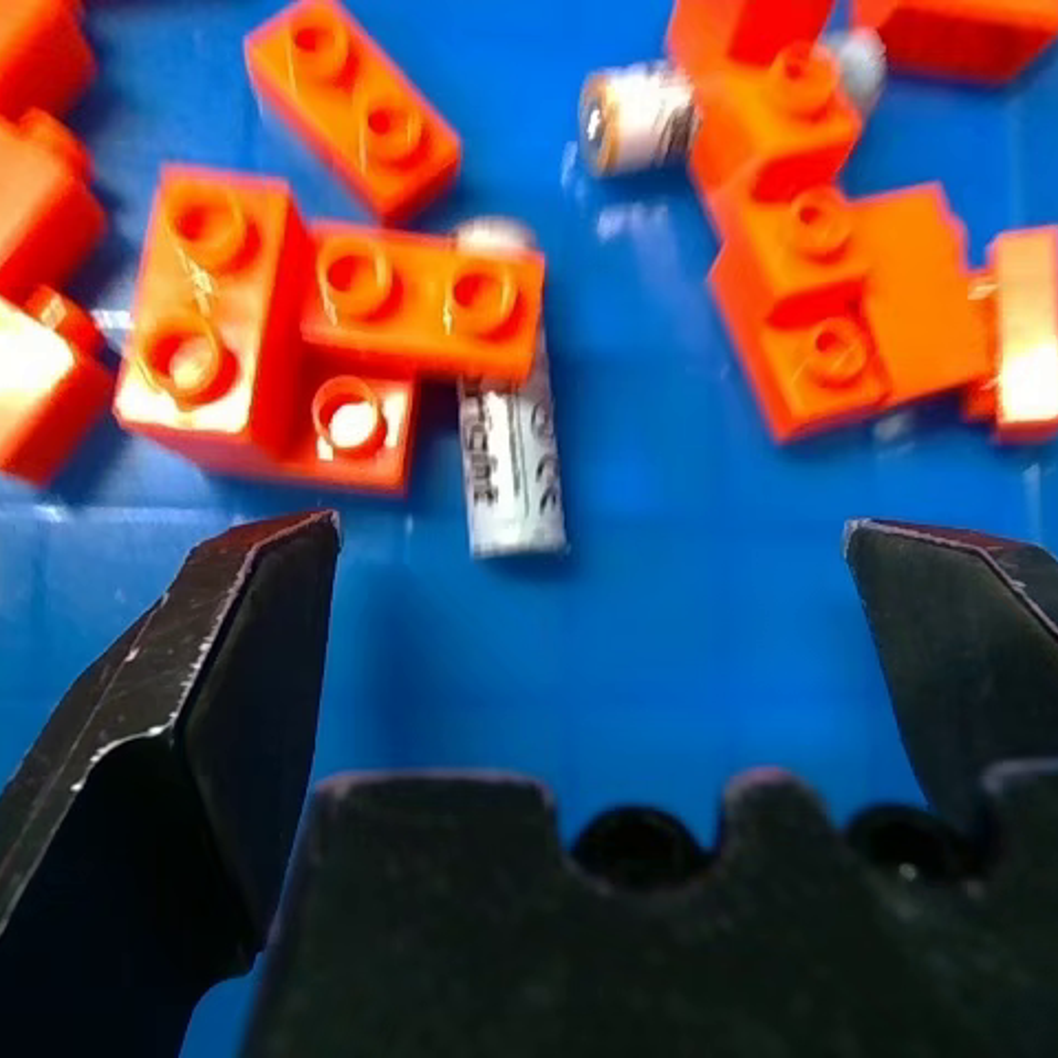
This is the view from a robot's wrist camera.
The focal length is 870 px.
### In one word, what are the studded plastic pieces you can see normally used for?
Building

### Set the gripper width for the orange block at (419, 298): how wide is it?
It's about 17 mm across.

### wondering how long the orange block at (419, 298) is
Approximately 27 mm.

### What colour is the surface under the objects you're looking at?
The surface is blue.

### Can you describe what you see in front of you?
Several orange toy building bricks are scattered and stacked on a shiny blue surface, with white batteries partly hidden beneath some of them. My dark gripper fingers are open at the left and right, and part of the gripper's body fills the bottom of the view.

